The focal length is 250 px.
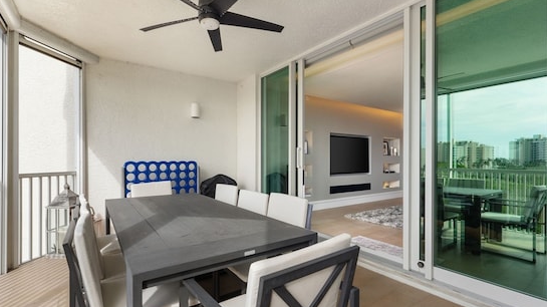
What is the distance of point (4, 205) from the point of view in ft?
7.66

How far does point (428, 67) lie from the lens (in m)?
2.34

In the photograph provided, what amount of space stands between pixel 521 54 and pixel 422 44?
0.70m

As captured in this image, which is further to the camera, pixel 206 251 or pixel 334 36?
pixel 334 36

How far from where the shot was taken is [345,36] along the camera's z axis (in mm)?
3117

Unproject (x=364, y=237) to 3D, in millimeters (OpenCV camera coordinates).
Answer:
(1229, 1140, 3473)

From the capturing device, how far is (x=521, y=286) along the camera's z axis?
185 centimetres

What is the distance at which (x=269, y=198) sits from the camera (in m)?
2.22

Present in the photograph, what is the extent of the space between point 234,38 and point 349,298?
2994 mm

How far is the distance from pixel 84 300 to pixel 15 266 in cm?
222

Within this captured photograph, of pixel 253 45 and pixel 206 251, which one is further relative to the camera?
pixel 253 45

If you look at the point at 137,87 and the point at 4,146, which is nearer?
the point at 4,146

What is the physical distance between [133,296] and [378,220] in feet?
14.1

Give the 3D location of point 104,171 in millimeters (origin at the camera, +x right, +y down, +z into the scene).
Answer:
(-2544, 265, 3667)

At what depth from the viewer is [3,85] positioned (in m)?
2.36

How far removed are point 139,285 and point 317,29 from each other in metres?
3.02

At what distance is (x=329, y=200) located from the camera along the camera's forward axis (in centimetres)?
580

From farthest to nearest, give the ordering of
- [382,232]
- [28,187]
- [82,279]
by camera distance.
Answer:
[382,232] → [28,187] → [82,279]

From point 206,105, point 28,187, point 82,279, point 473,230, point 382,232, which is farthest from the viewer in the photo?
point 206,105

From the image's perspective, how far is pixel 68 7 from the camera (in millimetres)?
2402

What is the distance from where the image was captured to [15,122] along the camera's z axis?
2.46 metres

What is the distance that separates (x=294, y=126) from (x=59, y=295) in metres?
3.23

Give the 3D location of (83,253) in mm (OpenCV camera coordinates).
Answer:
(-784, 412, 990)
